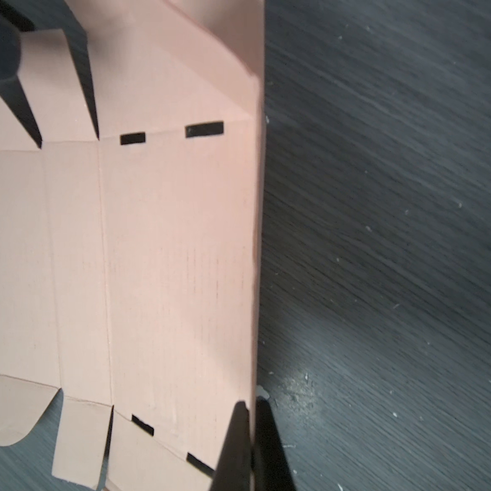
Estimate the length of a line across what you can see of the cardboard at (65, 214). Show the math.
Real size ~ 22.3 cm
Edge pixels: (65, 41), (65, 479)
Size in the image = 479 - 41 = 438 px
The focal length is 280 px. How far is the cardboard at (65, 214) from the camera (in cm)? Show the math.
Depth = focal length * real size / size in the image = 280 * 22.3 / 438 = 14.3 cm
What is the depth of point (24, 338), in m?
0.17
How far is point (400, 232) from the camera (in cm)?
12.5
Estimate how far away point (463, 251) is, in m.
0.12
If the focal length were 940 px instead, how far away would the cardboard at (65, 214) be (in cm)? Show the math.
Depth = focal length * real size / size in the image = 940 * 22.3 / 438 = 47.9 cm
